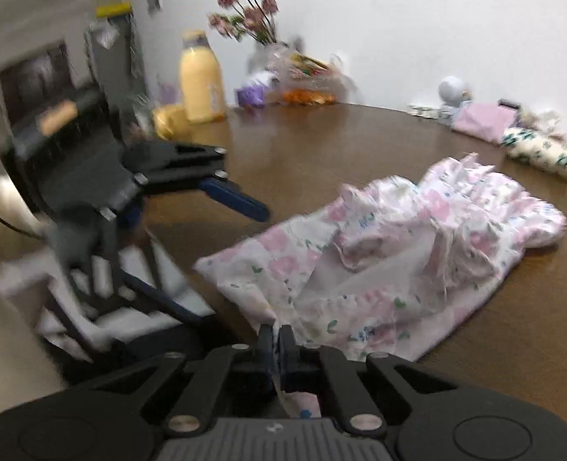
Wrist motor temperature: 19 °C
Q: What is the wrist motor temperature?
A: 19 °C
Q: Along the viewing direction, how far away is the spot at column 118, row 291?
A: The spot at column 118, row 291 sits about 15.9 cm away.
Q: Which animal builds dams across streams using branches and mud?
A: Beavers build dams out of branches and mud.
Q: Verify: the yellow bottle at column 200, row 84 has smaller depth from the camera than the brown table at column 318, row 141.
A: no
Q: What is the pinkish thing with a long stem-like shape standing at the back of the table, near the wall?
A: It is a bunch of pink flowers.
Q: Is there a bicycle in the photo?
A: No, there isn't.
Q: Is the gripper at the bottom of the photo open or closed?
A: Closed
